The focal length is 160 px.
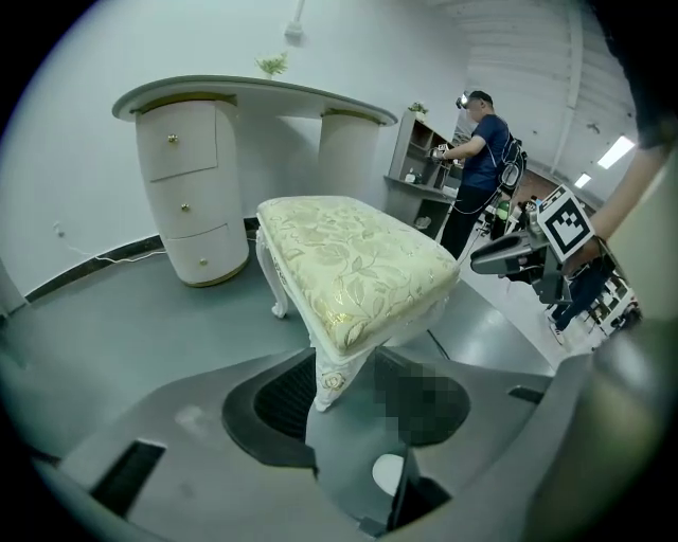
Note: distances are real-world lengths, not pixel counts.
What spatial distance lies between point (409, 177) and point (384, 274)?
134.2 cm

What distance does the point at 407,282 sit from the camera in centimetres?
16.8

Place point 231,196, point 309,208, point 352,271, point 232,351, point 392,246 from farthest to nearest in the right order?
1. point 231,196
2. point 232,351
3. point 309,208
4. point 392,246
5. point 352,271

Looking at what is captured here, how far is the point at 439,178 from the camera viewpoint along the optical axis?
1539mm

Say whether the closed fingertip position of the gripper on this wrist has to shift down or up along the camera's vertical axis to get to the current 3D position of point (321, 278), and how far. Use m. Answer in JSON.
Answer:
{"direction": "up", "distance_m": 0.046}

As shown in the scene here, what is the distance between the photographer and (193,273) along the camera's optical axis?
0.506m

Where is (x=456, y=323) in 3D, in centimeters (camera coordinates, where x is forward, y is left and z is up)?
(61.8, -52.0, -23.9)

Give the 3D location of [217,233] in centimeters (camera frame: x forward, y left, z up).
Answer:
(50.2, 46.3, 14.0)

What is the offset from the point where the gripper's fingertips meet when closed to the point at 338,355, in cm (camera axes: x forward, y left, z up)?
(1.4, 1.1, -1.7)

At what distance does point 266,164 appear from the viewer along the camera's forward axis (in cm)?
78.9

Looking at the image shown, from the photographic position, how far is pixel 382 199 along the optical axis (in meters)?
1.427

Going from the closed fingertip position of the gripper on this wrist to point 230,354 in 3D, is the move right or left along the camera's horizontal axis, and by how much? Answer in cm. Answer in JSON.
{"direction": "left", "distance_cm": 34.2}

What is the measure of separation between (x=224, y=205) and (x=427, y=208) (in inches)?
67.94

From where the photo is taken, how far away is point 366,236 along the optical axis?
0.225 metres

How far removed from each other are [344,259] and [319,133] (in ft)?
3.519

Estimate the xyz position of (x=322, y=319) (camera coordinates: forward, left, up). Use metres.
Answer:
(0.133, 0.016, -0.041)

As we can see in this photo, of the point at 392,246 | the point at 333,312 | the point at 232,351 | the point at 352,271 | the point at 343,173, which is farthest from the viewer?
the point at 343,173

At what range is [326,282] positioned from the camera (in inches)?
5.87

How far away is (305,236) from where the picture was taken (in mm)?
200

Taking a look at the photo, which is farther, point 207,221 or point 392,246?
point 207,221

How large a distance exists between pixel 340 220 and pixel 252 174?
2.900 feet

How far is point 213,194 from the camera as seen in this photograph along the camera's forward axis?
1.386 ft

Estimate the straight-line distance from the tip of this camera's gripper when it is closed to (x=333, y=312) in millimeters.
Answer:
31

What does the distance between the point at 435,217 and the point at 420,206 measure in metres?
0.539

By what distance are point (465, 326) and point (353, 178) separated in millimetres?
855

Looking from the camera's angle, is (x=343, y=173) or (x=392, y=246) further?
(x=343, y=173)

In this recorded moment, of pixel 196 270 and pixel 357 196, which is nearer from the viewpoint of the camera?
pixel 196 270
